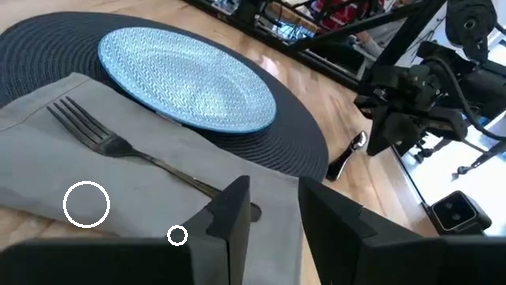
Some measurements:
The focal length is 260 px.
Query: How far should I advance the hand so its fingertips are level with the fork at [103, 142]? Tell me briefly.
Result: 8.7 centimeters forward.
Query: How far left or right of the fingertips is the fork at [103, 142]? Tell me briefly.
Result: That's 12.6 centimeters left.
